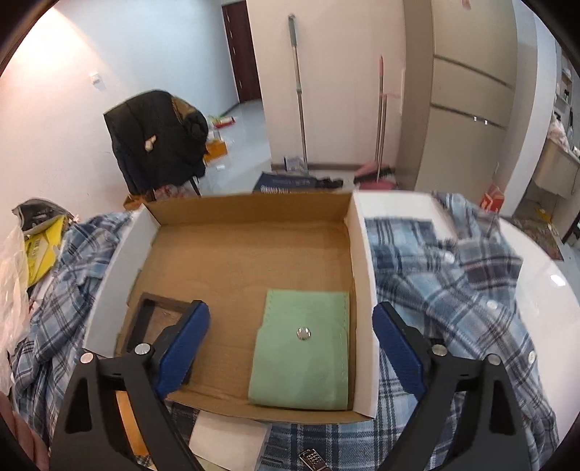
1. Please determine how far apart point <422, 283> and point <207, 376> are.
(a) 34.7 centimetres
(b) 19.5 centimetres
(b)
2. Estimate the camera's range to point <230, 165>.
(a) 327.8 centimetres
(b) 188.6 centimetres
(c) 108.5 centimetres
(b)
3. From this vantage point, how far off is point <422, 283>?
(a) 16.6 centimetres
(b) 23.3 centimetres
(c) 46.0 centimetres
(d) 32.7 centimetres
(a)
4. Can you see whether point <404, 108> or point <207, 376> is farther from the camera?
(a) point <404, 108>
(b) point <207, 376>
(a)
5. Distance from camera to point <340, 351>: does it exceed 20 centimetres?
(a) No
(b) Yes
(a)
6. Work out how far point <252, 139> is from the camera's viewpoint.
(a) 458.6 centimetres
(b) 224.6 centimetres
(b)
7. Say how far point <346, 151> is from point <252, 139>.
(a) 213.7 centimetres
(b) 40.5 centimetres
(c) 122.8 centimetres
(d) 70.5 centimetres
(c)
